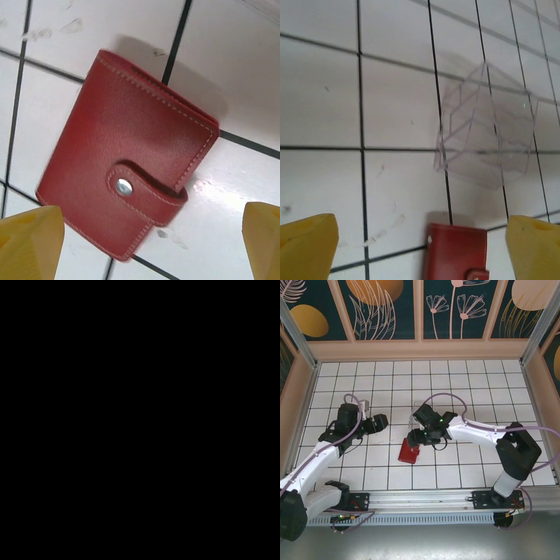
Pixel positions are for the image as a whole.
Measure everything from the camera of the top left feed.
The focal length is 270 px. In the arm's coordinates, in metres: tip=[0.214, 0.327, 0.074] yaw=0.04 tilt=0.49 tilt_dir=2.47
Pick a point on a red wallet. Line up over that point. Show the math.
Red wallet: pixel (126, 177)
Where the gripper would land: (185, 173)
Gap right in the picture: about -0.029 m
Gap up in the picture: about -0.003 m
Picture right, in the arm's axes = (cos(yaw), sin(yaw)) = (cos(0.04), sin(0.04)) = (0.999, 0.040)
Picture up, in the arm's axes = (-sin(yaw), cos(yaw)) = (-0.040, 0.999)
Move = gap right * picture right + gap up * picture up = -0.029 * (0.999, 0.040) + (-0.003) * (-0.040, 0.999) = (-0.029, -0.004) m
Target = tip + move = (0.214, 0.327) + (-0.029, -0.004) = (0.185, 0.323) m
Length of the move = sqrt((-0.029)^2 + (-0.004)^2) = 0.029 m
Lined up before the move (within 0.02 m)? 0.029 >= 0.02, so no
